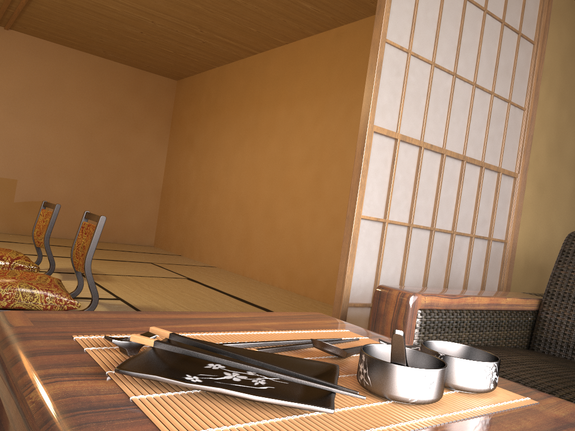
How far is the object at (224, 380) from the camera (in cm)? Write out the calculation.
Endpoints: (126, 359), (334, 402)
True size ≈ 19.3 cm
Size in the image = √((334 - 126)² + (402 - 359)²) = 212 px
Focal length ≈ 500 px
Depth = focal length · true size / size in the image = 500 · 19.3 / 212 = 45.5 cm
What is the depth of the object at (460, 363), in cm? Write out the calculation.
Endpoints: (420, 349), (500, 365)
True size ≈ 9.0 cm
Size in the image = √((500 - 420)² + (365 - 349)²) = 82 px
Depth = focal length · true size / size in the image = 500 · 9.0 / 82 = 54.9 cm
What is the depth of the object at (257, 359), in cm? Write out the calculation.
Endpoints: (151, 328), (365, 397)
True size ≈ 21.2 cm
Size in the image = √((365 - 151)² + (397 - 328)²) = 225 px
Depth = focal length · true size / size in the image = 500 · 21.2 / 225 = 47.1 cm
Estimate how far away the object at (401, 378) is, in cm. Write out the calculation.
Endpoints: (357, 366), (444, 383)
True size ≈ 8.7 cm
Size in the image = √((444 - 357)² + (383 - 366)²) = 89 px
Depth = focal length · true size / size in the image = 500 · 8.7 / 89 = 48.9 cm
